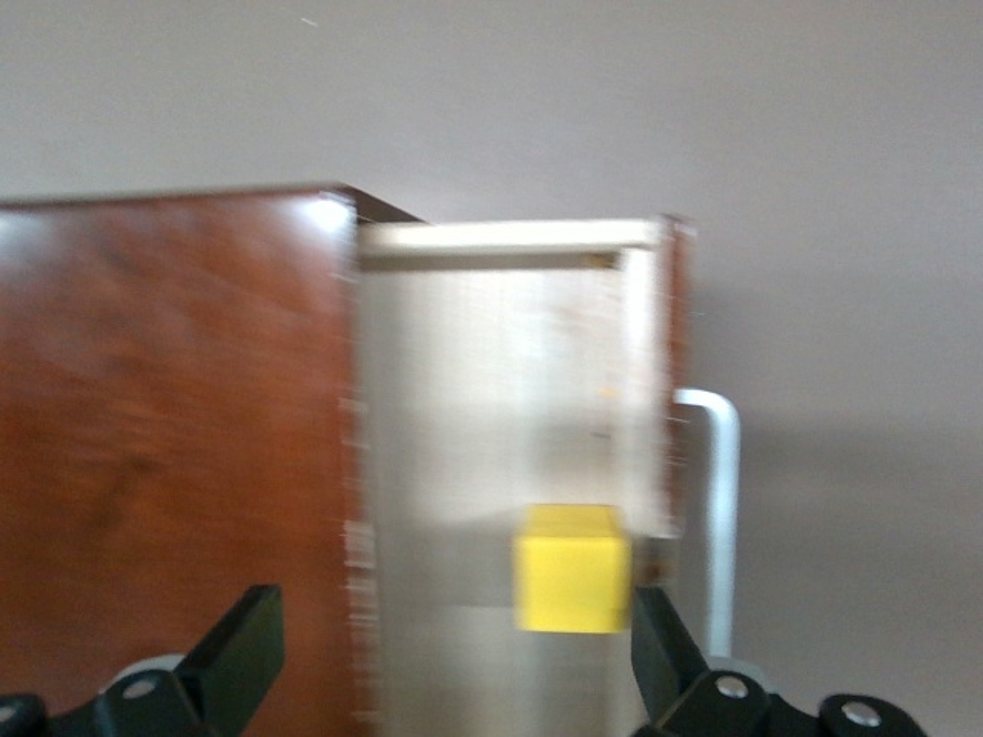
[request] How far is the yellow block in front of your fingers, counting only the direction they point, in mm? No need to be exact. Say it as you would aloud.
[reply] Ninety-eight millimetres
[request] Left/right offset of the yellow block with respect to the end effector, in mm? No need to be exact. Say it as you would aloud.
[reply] Right by forty-four millimetres
